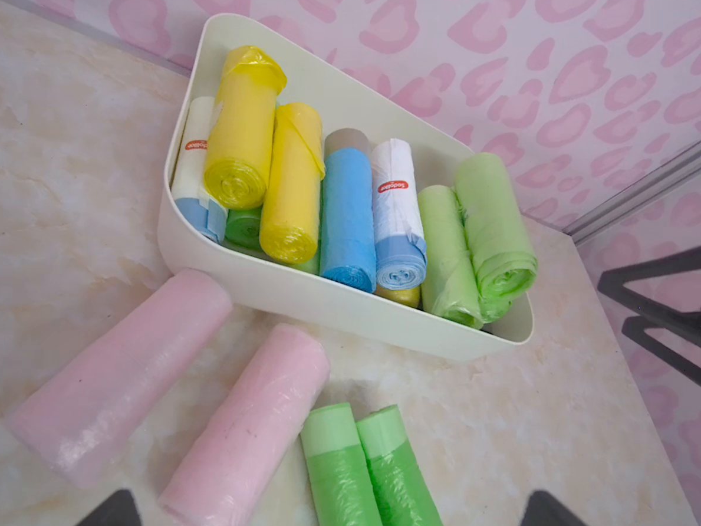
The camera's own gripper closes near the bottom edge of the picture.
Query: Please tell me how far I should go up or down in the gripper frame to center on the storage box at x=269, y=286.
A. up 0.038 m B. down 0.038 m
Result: B.
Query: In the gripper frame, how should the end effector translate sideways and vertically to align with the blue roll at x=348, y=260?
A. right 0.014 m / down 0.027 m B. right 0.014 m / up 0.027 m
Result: A.
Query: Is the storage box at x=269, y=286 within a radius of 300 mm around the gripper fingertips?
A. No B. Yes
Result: B.
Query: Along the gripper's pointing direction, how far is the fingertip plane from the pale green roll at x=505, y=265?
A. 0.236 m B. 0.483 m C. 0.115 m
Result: A.
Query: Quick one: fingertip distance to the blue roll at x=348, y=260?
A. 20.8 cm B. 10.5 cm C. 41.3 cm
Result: A.
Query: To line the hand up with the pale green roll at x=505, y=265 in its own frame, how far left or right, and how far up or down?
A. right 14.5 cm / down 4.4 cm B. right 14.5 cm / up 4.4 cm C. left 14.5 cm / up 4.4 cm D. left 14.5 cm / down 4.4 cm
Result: A.
